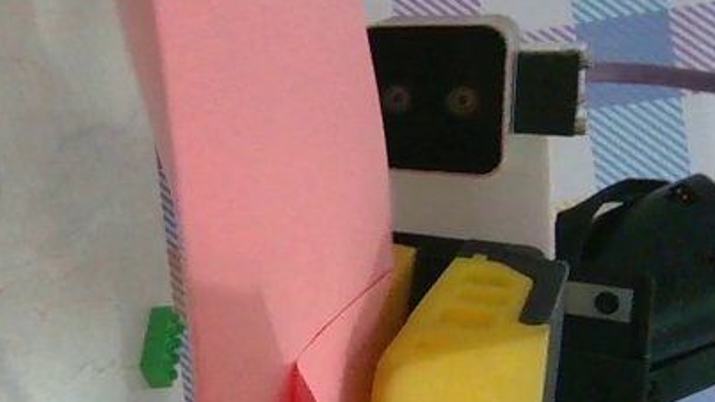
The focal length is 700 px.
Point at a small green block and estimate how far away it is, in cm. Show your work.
Pixel: (164, 326)
Endpoints: (155, 387), (167, 306)
Size in the image = sqrt((167 - 155)^2 + (387 - 306)^2) = 82 px
True size: about 7.0 cm
Depth = focal length * true size / size in the image = 700 * 7.0 / 82 = 59.8 cm
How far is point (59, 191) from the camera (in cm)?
48.1
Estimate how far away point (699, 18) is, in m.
0.67
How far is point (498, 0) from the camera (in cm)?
70.5
